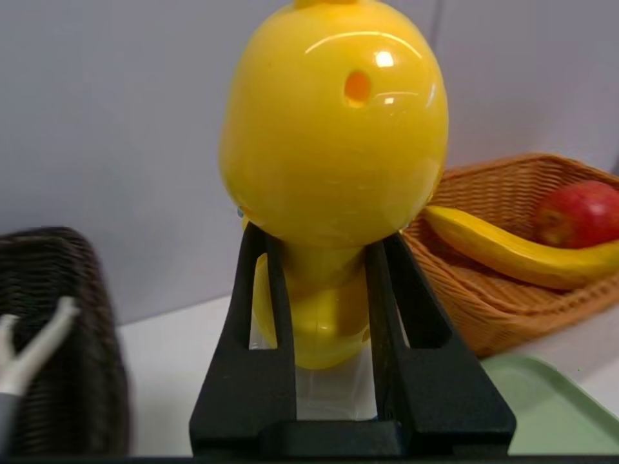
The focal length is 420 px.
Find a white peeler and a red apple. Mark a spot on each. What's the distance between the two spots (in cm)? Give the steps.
White peeler: at (15, 367), depth: about 23.5 cm
Red apple: at (583, 213), depth: about 38.3 cm
Difference across the image: about 44.1 cm
Depth difference = 38.3 - 23.5 = 14.8 cm
Distance = sqrt(difference across the image^2 + depth difference^2) = sqrt(44.1^2 + 14.8^2) = 46.5 cm
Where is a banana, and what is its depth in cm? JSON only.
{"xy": [521, 258], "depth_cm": 38.3}
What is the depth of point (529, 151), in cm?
49.3
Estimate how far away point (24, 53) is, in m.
0.226
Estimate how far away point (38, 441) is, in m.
0.251
